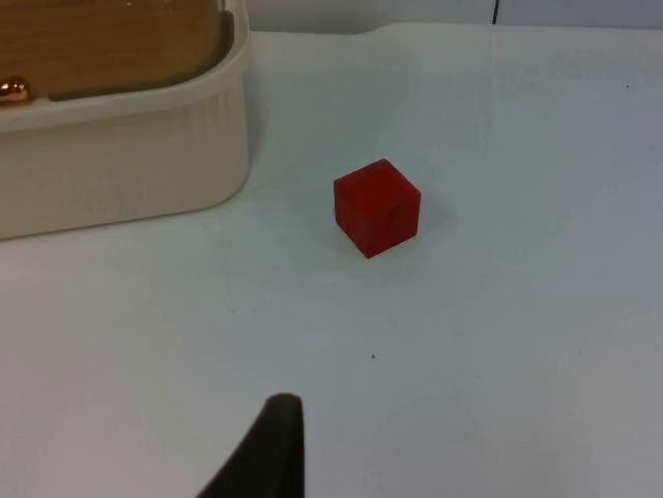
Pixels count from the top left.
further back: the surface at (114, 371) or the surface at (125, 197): The surface at (125, 197)
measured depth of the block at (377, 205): 474 mm
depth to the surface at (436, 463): 385 mm
